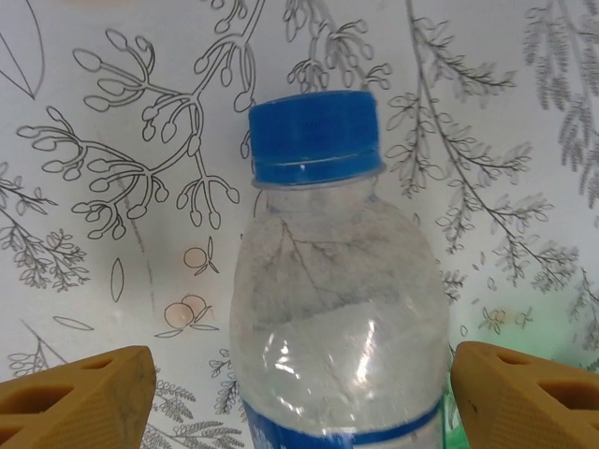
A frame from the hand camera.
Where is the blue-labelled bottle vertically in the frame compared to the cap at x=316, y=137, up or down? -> Down.
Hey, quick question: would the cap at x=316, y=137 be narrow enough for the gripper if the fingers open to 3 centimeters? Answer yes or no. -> Yes.
